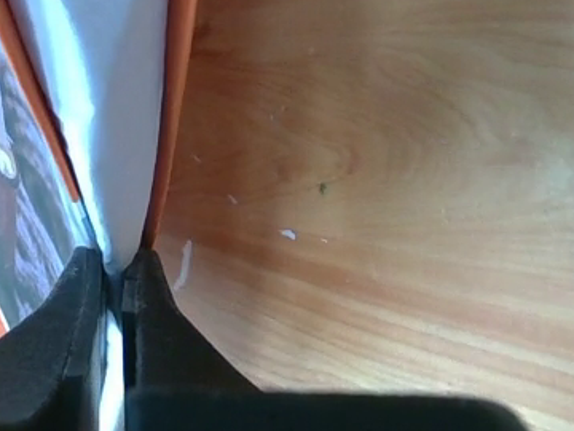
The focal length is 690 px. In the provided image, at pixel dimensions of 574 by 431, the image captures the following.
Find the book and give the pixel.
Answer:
(7, 117)

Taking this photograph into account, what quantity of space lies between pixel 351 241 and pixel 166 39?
11.9 centimetres

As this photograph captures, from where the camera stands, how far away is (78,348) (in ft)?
0.286

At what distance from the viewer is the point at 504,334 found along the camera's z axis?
0.188m

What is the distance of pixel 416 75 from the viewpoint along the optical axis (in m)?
0.176

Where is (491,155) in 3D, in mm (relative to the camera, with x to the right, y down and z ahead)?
(46, -14, 172)

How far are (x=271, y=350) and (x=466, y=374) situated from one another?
0.269 ft

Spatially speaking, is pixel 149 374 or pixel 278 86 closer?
pixel 149 374

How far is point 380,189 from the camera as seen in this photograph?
0.651 ft

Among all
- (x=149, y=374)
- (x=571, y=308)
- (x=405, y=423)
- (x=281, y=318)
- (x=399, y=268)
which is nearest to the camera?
(x=405, y=423)

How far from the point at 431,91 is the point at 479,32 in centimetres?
1.9

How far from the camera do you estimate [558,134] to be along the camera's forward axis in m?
0.159

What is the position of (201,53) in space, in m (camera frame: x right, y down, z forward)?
(-0.029, -0.055, 0.229)

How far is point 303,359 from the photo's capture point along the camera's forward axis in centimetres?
25.2

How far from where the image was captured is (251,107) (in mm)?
222

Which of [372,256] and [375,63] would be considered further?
[372,256]

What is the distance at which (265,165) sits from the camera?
228mm

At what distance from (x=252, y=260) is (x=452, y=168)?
0.093m
